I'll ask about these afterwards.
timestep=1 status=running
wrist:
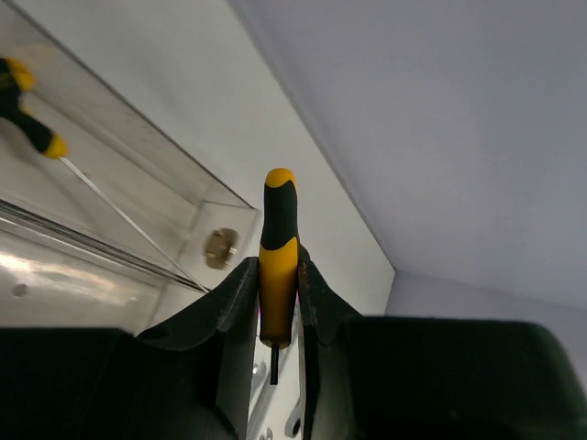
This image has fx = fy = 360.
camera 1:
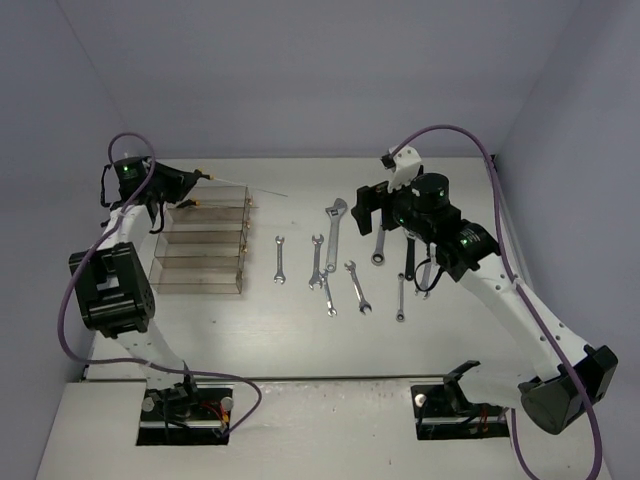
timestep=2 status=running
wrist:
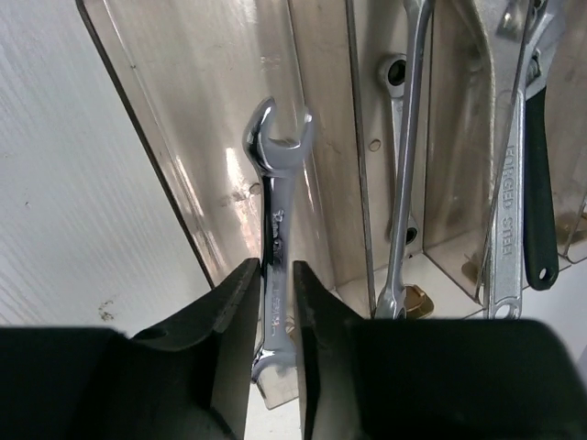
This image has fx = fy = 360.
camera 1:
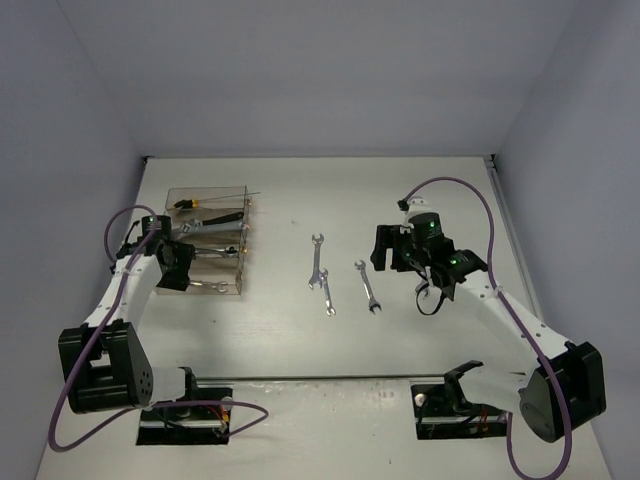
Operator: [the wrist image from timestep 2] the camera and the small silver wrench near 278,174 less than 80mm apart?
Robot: No
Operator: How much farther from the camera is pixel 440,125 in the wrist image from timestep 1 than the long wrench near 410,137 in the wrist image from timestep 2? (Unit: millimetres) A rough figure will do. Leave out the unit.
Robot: 235
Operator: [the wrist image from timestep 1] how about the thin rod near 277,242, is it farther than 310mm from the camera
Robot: No
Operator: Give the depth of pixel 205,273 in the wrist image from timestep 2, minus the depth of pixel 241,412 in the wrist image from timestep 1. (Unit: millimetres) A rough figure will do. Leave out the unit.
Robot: 132
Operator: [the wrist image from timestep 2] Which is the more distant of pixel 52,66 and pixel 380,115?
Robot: pixel 380,115
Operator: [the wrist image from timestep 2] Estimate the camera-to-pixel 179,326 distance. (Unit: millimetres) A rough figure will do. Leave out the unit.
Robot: 78
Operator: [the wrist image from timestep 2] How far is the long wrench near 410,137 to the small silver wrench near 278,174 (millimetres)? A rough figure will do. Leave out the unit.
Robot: 78
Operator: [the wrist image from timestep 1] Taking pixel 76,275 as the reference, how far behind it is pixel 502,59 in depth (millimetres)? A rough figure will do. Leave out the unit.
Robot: 66
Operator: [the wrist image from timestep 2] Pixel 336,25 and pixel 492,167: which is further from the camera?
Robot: pixel 492,167
